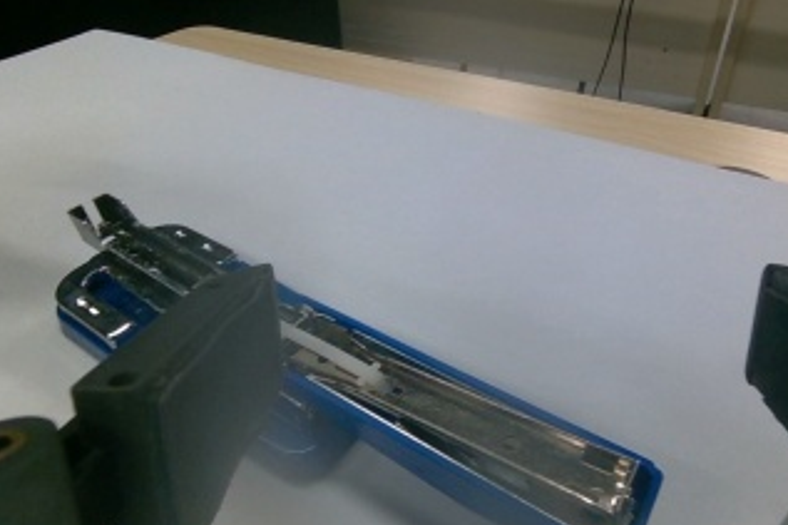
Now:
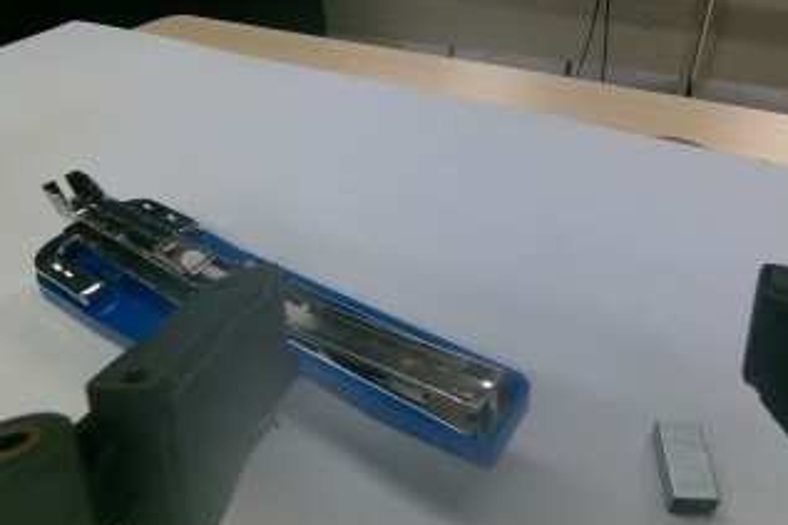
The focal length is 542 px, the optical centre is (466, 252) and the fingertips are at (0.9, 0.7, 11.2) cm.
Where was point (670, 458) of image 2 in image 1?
out of view
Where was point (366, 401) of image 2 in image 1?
[451, 483]
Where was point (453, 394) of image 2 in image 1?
[576, 490]
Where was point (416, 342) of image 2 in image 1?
[517, 416]
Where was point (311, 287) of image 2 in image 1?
[375, 337]
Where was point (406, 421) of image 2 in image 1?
[507, 515]
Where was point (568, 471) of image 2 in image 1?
out of view
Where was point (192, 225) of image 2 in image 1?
[230, 256]
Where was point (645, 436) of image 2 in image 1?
out of view
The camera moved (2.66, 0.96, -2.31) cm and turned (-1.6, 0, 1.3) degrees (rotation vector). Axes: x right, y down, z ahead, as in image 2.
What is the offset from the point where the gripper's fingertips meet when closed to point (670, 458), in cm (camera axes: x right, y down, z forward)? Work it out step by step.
In image 1: out of view, so can't triangulate
Depth ≈ 15.3 cm
Right of the camera = (x - centre x) × depth / focal length = (670 - 466) × 15.3 / 542 = 5.8 cm
Down from the camera = (y - centre y) × depth / focal length = (458 - 252) × 15.3 / 542 = 5.8 cm
Offset = (right, down, depth) - fingertips = (5.8, 5.8, 15.3) - (0.9, 0.7, 11.2) = (4.9, 5.1, 4.1) cm
Between the fingers? no
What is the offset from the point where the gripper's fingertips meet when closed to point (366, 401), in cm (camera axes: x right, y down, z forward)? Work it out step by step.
In image 1: (451, 483)
Lens distortion: small
Without the rotation = (451, 483) rotated by (1.6, 0, -1.3) degrees = (456, 466)
Disparity in x = 456 - 366 = 90 px
Pixels from centre = 456 - 466 = -10 px
Depth = (focal length × move right - pixels from centre × move ahead) / disparity = (542 × 2.66 - (-10) × (-2.31)) / 90 = (1441.72 - 23.1) / 90 = 1418.62 / 90 = 15.8 cm
Right of the camera = (x - centre x) × depth / focal length = (366 - 466) × 15.8 / 542 = -2.9 cm
Down from the camera = (y - centre y) × depth / focal length = (401 - 252) × 15.8 / 542 = 4.3 cm
Offset = (right, down, depth) - fingertips = (-2.9, 4.3, 15.8) - (0.9, 0.7, 11.2) = (-3.8, 3.6, 4.6) cm
Between the fingers? no
